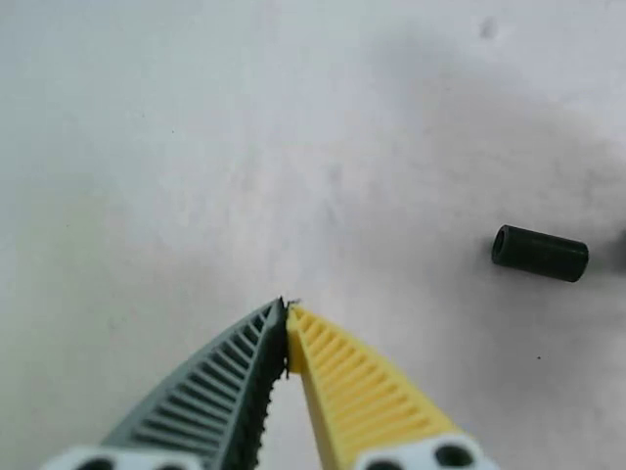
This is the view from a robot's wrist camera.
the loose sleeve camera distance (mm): 186
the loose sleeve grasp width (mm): 17
